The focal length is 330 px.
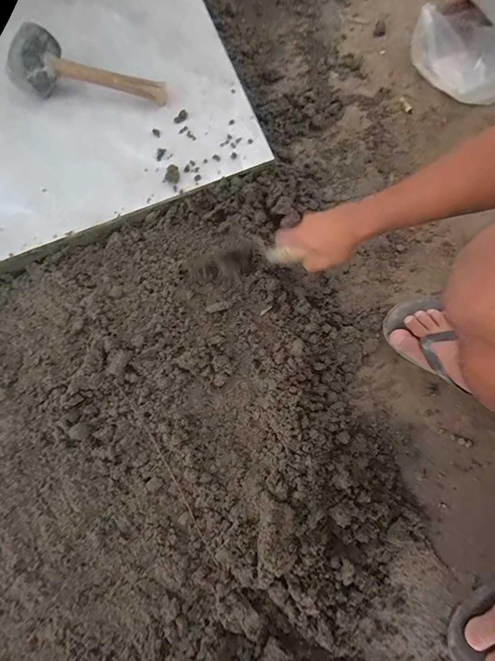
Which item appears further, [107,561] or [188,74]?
[188,74]

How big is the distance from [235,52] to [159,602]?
999 mm

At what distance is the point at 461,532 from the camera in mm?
484

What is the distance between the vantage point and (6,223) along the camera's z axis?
1.984 feet

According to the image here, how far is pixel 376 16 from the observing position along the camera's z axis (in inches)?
28.66

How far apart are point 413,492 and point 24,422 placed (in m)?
0.627

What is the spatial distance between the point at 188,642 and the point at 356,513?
0.278 metres

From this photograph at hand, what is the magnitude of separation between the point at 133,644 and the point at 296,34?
1.122 metres

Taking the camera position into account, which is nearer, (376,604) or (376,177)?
(376,604)

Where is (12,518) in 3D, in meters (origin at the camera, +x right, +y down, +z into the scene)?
(-0.361, 0.290, 0.507)

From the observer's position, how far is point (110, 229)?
60.7cm

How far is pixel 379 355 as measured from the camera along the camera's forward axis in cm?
56.0

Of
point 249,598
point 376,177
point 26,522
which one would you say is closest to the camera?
point 249,598

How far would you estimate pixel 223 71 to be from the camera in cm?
64.3

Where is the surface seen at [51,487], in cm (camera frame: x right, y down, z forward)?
(-30.3, 24.4, 51.3)

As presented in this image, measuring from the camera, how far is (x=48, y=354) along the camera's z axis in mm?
571

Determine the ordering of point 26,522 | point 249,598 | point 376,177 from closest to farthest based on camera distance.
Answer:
point 249,598, point 26,522, point 376,177

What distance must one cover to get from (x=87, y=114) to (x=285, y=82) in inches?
15.66

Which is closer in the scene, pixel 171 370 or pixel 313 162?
pixel 171 370

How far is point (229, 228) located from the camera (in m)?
0.602

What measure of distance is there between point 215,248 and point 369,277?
0.279 metres

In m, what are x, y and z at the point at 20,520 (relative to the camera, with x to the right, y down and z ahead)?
(-0.348, 0.291, 0.506)

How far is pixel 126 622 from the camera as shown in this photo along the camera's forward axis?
1.495 feet
